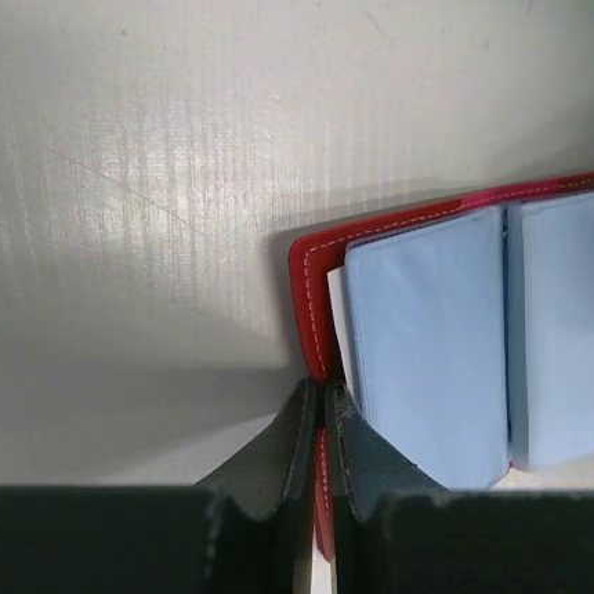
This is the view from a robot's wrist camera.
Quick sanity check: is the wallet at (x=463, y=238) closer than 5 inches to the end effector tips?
Yes

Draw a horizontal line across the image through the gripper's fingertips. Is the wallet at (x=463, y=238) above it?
Yes.

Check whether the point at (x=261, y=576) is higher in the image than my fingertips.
No.

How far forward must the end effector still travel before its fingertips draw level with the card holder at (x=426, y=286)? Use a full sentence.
Only counting the approach direction, the card holder at (x=426, y=286) is forward of the fingertip plane by 2.7 centimetres.

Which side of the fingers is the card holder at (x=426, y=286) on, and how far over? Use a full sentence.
Measured sideways from the fingers, the position of the card holder at (x=426, y=286) is 2.8 centimetres right.

